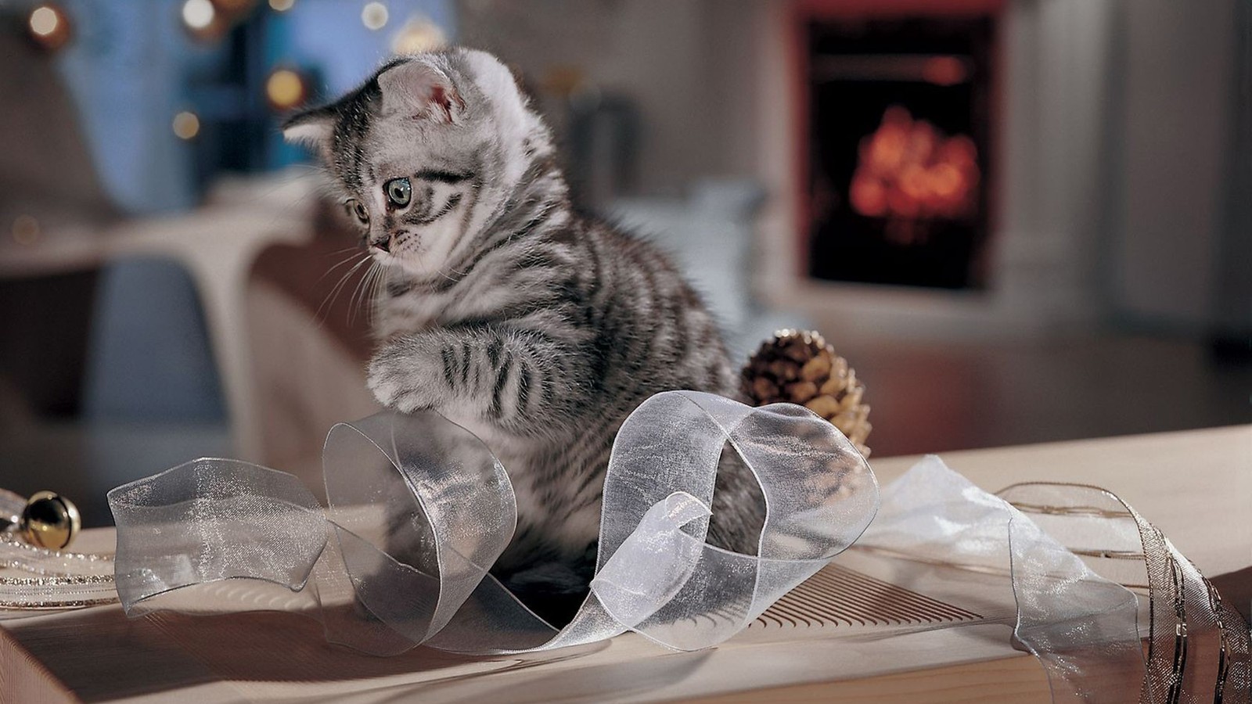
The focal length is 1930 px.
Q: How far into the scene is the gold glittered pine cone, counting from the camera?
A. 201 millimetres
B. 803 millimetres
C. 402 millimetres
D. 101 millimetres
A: B.
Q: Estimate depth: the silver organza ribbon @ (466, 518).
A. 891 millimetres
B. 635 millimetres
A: B.
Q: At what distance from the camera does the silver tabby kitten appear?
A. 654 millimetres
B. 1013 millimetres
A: A.
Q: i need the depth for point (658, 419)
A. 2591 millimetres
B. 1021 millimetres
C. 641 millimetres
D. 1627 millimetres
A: C.
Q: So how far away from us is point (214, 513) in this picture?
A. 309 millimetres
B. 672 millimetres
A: B.
